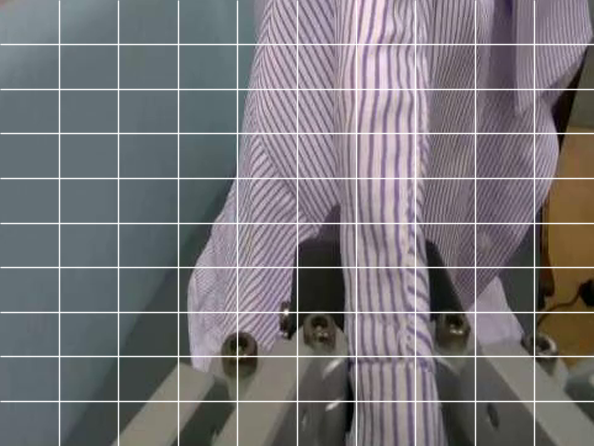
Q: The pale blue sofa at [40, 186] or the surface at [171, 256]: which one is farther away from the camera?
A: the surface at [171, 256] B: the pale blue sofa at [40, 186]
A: A
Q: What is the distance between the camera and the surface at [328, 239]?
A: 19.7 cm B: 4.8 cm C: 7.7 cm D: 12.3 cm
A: D
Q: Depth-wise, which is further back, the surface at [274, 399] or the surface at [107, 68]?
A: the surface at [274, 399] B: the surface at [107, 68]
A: B
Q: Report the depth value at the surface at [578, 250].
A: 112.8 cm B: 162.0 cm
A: A
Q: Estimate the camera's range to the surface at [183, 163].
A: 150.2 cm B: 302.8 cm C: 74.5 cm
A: C
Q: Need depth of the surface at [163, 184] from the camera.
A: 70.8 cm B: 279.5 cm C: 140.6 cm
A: A
